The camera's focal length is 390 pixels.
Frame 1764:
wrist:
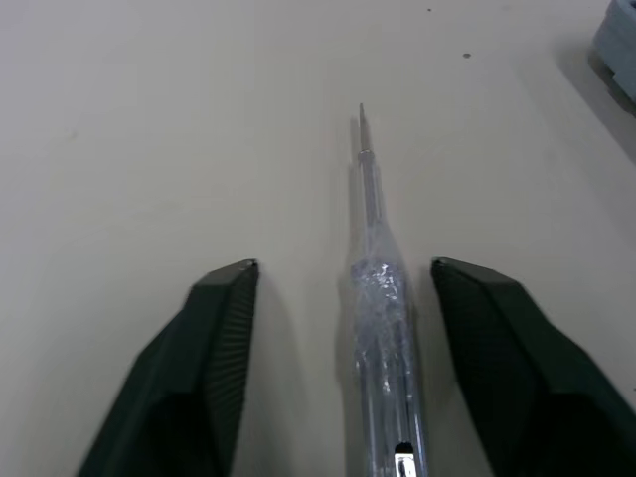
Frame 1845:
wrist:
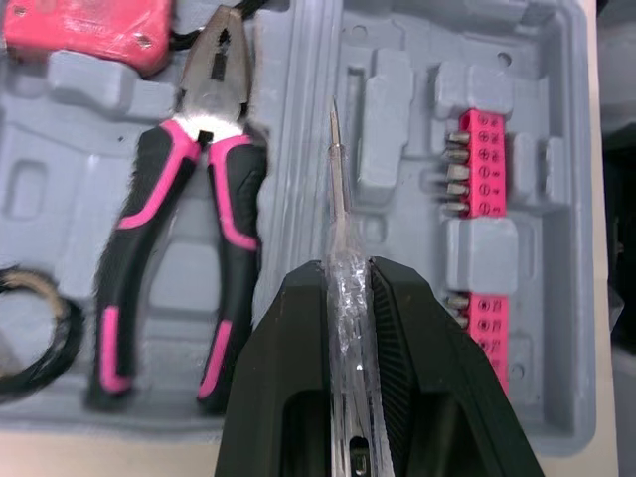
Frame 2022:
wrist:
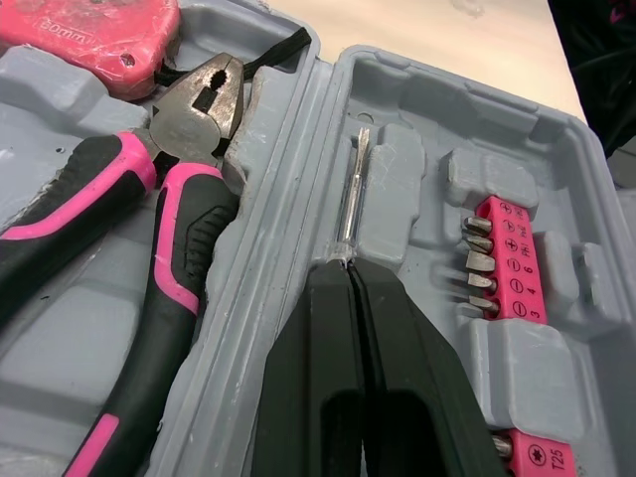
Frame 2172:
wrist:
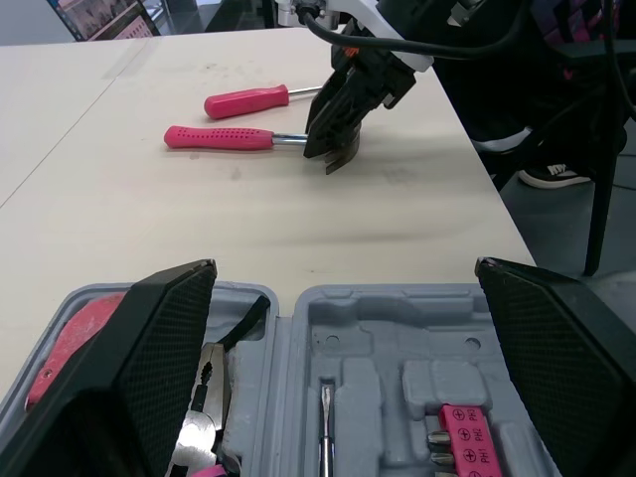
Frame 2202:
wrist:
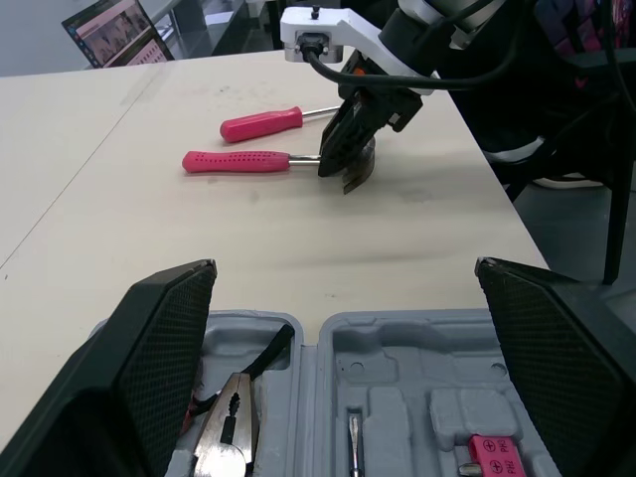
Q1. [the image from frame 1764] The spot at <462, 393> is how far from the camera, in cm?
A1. Roughly 8.4 centimetres

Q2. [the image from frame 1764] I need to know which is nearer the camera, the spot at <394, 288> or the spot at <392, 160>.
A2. The spot at <394, 288>

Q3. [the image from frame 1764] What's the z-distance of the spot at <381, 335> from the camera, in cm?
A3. Roughly 8.8 centimetres

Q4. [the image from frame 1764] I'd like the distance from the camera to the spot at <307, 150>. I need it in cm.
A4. Roughly 12.2 centimetres

